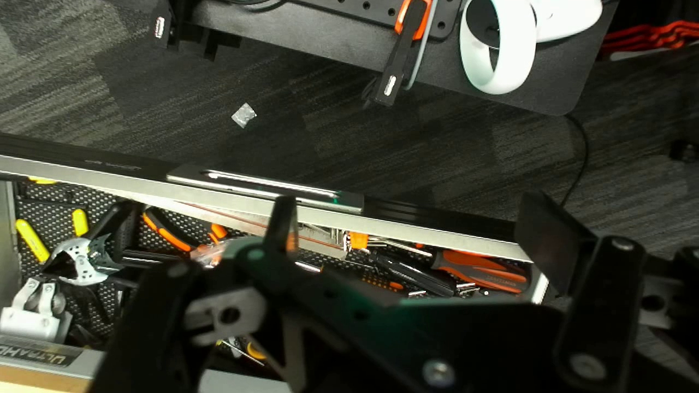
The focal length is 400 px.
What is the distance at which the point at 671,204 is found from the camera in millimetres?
1250

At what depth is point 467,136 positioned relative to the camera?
1.214 m

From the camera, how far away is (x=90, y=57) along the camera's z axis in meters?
1.198

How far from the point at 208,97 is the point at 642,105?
1286mm

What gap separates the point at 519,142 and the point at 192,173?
1046 millimetres

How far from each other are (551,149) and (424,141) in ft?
1.267

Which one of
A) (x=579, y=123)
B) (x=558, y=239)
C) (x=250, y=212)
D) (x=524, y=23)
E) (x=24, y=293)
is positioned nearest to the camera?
(x=558, y=239)

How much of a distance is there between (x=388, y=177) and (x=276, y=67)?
477 mm

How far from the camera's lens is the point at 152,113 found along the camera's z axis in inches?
48.91

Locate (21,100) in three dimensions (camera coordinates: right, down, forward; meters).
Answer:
(-1.041, -0.289, 1.252)

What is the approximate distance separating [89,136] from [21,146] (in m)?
0.985

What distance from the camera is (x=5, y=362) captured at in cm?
42.3

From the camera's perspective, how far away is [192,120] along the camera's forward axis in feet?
4.080

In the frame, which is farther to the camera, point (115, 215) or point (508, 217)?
point (508, 217)

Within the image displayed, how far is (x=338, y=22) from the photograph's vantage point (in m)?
0.415

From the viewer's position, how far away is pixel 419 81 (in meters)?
0.429

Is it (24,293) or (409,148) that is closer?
(24,293)

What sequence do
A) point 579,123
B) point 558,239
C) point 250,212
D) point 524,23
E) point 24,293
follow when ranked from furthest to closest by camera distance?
point 579,123 → point 24,293 → point 250,212 → point 524,23 → point 558,239

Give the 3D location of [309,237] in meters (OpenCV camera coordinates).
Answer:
(-0.049, 0.051, 0.453)

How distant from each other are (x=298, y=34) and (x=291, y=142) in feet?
2.753

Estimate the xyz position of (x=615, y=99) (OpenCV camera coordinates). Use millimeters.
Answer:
(761, -270, 1158)

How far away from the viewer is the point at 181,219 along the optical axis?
17.97 inches

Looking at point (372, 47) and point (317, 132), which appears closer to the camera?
point (372, 47)
